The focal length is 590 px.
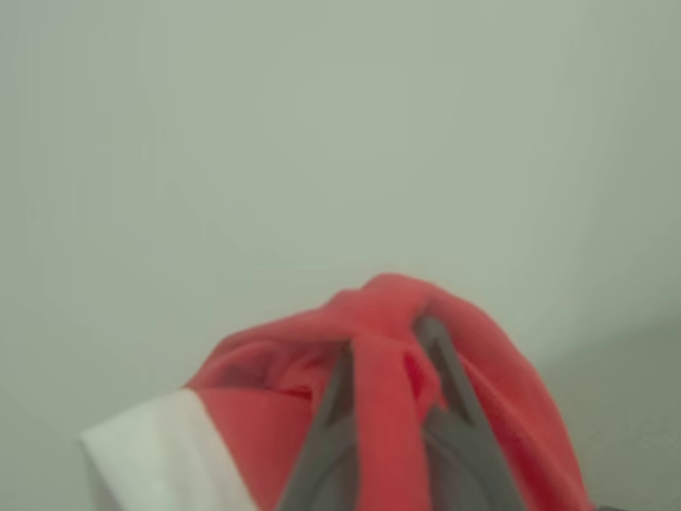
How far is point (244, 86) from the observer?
0.598 metres

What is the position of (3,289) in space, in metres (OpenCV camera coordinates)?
(-0.289, 0.030, 0.538)

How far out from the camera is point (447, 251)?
78.0 cm

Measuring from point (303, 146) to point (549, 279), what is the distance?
0.465 meters

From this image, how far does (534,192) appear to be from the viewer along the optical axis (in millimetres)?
826

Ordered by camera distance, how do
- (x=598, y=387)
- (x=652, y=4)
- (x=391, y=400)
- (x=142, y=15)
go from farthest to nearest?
1. (x=652, y=4)
2. (x=598, y=387)
3. (x=142, y=15)
4. (x=391, y=400)

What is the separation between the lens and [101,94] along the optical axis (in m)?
0.540

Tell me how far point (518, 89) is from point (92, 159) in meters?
0.517

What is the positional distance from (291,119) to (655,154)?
25.90 inches

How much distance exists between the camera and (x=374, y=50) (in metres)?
0.654

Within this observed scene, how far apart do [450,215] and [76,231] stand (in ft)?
1.425

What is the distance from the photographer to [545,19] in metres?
0.753

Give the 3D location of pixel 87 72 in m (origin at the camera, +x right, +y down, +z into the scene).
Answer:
(-0.211, -0.154, 0.531)

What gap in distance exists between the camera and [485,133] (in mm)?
756

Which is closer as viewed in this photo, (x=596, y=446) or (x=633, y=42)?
(x=596, y=446)

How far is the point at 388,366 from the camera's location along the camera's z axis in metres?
0.080

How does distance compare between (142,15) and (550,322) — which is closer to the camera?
(142,15)

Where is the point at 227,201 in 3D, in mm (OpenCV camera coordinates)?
(-111, -54, 619)

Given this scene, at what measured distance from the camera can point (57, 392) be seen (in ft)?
1.901

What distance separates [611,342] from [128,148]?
85.7cm

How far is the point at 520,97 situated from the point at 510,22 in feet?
0.305

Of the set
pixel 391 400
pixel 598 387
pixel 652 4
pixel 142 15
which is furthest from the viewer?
pixel 652 4

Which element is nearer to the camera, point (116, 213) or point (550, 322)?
point (116, 213)
